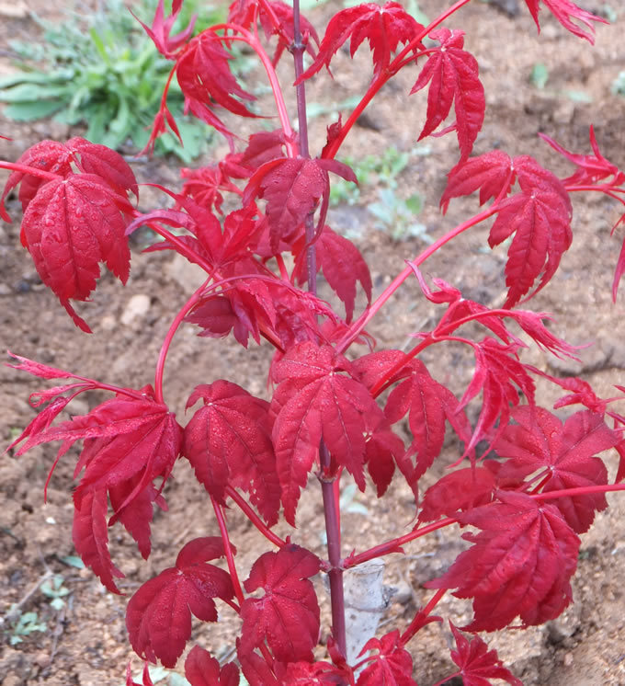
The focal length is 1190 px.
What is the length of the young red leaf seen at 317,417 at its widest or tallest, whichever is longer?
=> 7 cm
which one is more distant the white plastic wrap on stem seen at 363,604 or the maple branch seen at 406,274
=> the white plastic wrap on stem
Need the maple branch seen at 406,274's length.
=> 9 cm
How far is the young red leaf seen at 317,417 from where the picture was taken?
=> 43 cm
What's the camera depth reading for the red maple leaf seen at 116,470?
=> 44 cm
